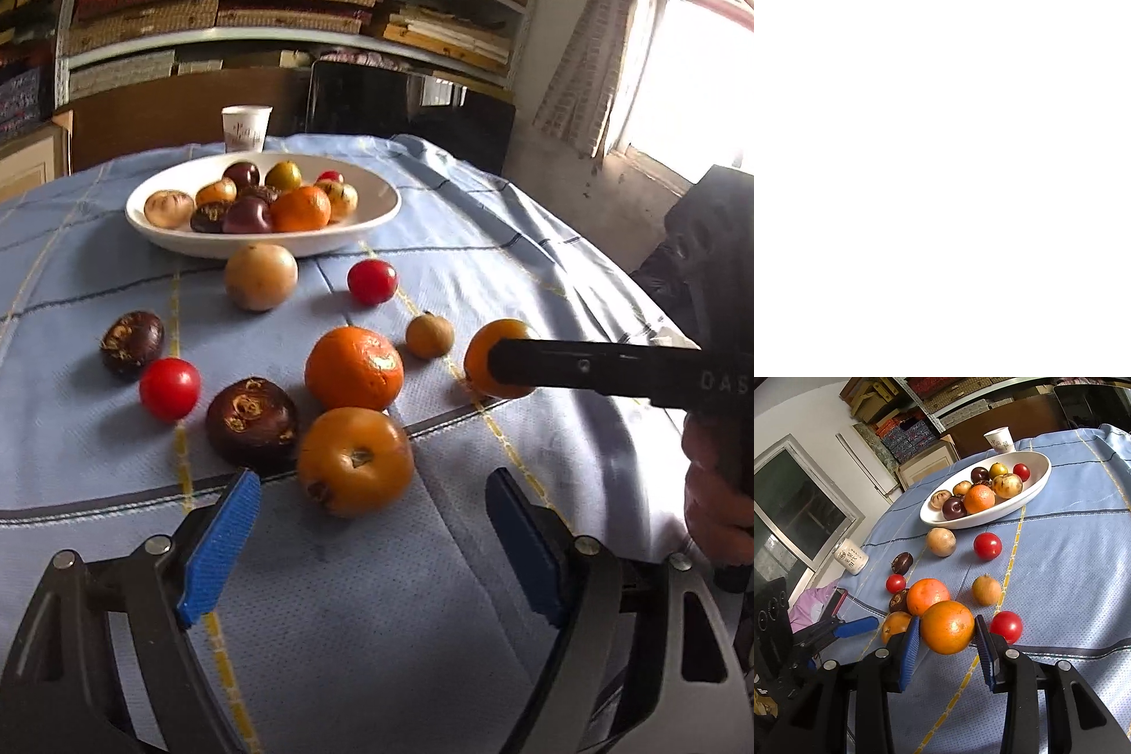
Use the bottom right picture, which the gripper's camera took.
Question: checking depth order, the spot at pixel 942,701 or the white can @ 851,556 nearer the camera?
Answer: spot at pixel 942,701

Question: is the camera less than 0.44 m away from the spot at pixel 931,568
Yes or no?
Answer: Yes

Question: The spot at pixel 1002,566 and the red-cased phone @ 838,602: distance? I need it in m. Roughly is fine.
Answer: 0.39

Question: How far does the spot at pixel 818,630 lie from the point of view of this shot? I need it in m. Roughly is fine.
Answer: 0.17

Question: Tell me if the red-cased phone @ 838,602 is beyond 0.5 m from the camera. Yes or no?
Answer: No

